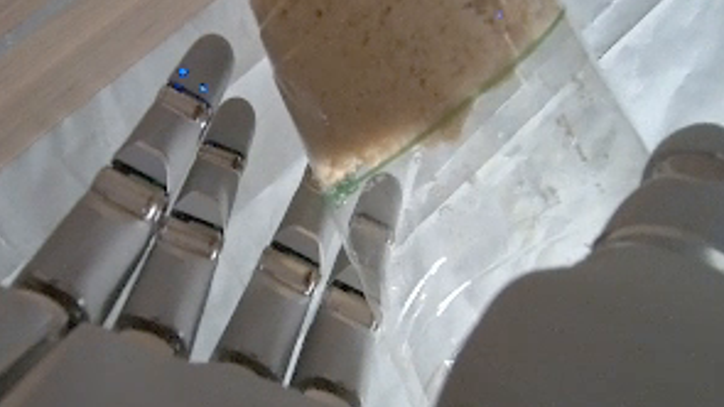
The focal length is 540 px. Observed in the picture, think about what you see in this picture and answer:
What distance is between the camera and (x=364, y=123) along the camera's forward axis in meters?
0.114

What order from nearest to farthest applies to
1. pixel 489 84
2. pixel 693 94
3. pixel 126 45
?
1. pixel 489 84
2. pixel 126 45
3. pixel 693 94

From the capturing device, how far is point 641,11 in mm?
746

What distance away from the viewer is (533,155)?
0.372ft

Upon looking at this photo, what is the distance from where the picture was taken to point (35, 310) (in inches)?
2.75

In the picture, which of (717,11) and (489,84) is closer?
(489,84)

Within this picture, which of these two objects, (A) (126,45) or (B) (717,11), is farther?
(B) (717,11)

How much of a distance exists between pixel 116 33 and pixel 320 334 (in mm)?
364

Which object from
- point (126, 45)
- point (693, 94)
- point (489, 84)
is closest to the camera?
point (489, 84)

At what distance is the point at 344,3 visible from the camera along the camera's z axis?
0.366ft

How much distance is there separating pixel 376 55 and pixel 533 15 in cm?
2.9

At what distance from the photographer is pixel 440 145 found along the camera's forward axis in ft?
0.373

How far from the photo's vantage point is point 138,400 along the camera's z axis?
0.063m

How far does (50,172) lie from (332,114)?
49.3 cm

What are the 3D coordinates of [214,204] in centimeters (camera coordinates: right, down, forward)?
(-3.6, 0.0, 12.6)

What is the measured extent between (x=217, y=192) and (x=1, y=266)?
485 mm

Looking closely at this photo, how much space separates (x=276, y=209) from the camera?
588mm

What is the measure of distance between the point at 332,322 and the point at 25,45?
0.275m

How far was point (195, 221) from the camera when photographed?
12.1 cm

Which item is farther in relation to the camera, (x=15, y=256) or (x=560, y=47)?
(x=15, y=256)

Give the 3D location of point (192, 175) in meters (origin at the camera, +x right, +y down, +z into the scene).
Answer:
(-0.041, -0.006, 0.127)

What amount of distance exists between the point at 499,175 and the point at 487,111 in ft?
0.040

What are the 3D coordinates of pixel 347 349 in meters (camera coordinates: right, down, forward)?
(-0.004, 0.030, 0.121)
